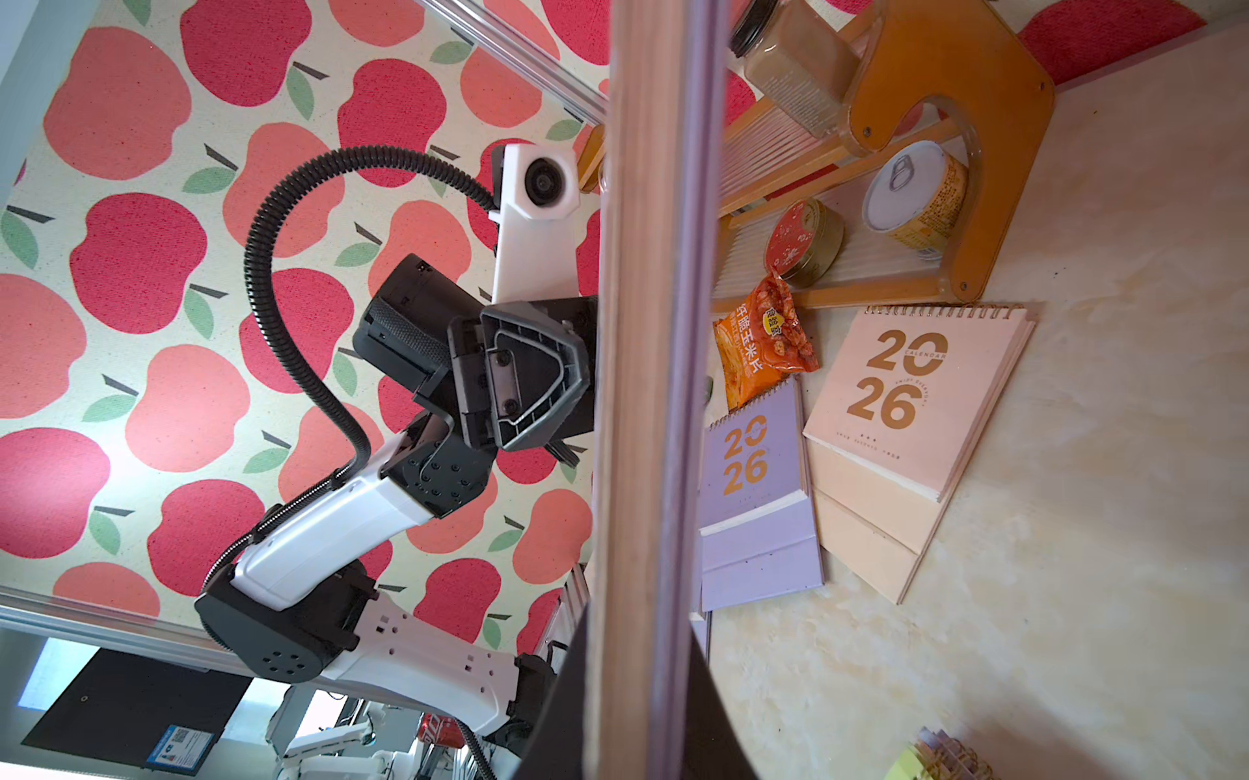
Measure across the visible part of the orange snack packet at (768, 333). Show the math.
Actual size ≈ 11.1 cm
Edge pixels: (720, 354), (800, 321)
Size in the image = sqrt((800 - 720)^2 + (354 - 321)^2) = 87 px
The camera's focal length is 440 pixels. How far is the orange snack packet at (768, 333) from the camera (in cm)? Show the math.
Depth = focal length * actual size / size in the image = 440 * 11.1 / 87 = 56.1 cm
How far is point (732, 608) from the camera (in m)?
0.454
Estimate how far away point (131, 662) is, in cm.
75.7
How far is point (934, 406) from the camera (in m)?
0.335
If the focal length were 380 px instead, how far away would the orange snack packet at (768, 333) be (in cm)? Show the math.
Depth = focal length * actual size / size in the image = 380 * 11.1 / 87 = 48.5 cm
